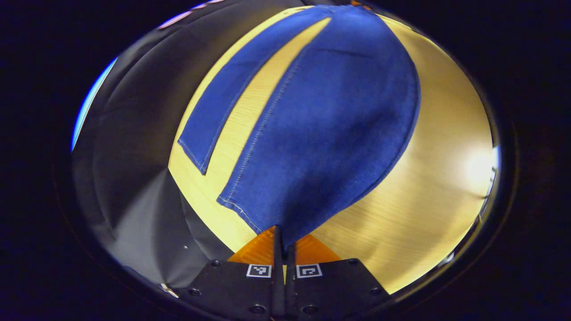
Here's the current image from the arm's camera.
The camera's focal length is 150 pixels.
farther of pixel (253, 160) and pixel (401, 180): pixel (253, 160)
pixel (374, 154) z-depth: 10.2 cm
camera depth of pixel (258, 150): 16.5 cm
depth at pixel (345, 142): 11.9 cm
